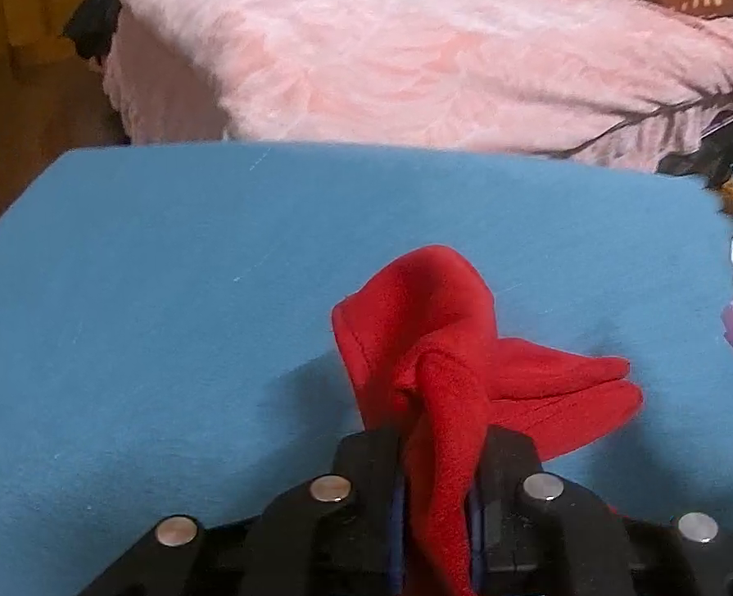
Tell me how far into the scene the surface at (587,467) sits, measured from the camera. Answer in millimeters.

About 201 millimetres from the camera.

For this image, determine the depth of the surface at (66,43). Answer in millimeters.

The depth is 2163 millimetres.

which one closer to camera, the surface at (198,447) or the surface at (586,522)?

The surface at (586,522), I think.

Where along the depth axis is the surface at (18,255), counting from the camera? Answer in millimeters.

It's about 298 millimetres away.

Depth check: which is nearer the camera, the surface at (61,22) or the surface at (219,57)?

Should be the surface at (219,57).

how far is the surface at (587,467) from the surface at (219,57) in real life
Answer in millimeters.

Estimated: 551 millimetres.

